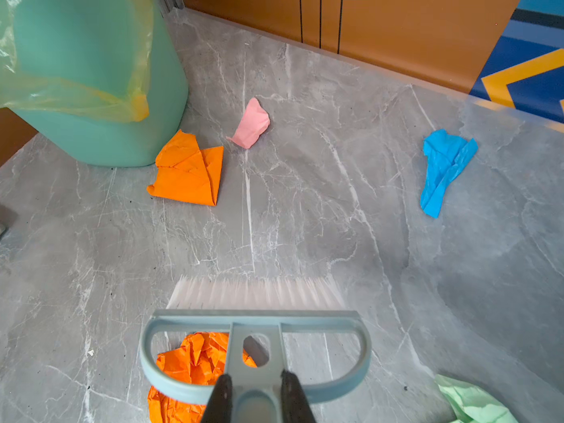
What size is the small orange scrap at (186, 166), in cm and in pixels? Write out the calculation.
Physical size ≈ 8.9 cm
Edges: (180, 200), (193, 135)
Size in pixels = √((193 − 180)² + (200 − 135)²) = 66 px
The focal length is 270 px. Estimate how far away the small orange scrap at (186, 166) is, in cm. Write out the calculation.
Distance = focal length × physical size / size in pixels = 270 × 8.9 / 66 = 36.4 cm
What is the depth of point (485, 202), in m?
0.29
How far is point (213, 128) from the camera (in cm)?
41.4
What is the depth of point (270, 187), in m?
0.35
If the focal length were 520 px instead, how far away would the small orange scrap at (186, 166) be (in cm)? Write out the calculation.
Distance = focal length × physical size / size in pixels = 520 × 8.9 / 66 = 70.1 cm
